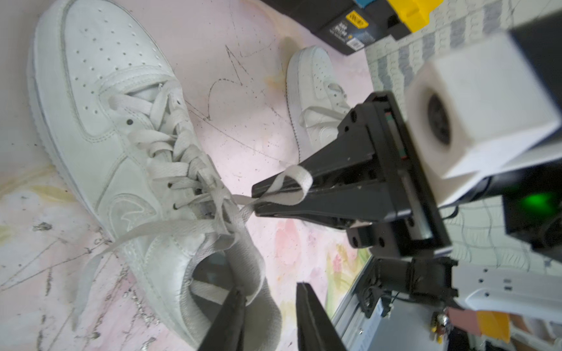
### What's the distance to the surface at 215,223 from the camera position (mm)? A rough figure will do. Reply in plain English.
130 mm.

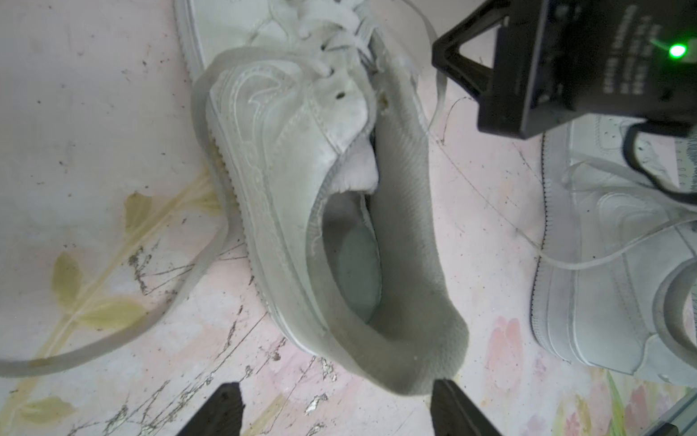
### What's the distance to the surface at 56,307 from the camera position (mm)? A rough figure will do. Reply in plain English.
144 mm.

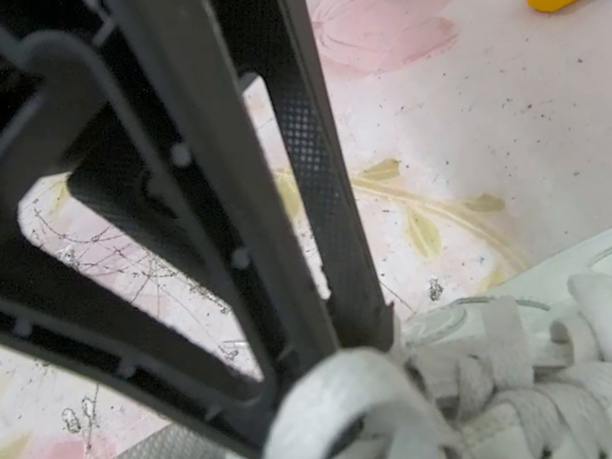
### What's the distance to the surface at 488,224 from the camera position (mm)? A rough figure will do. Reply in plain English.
242 mm.

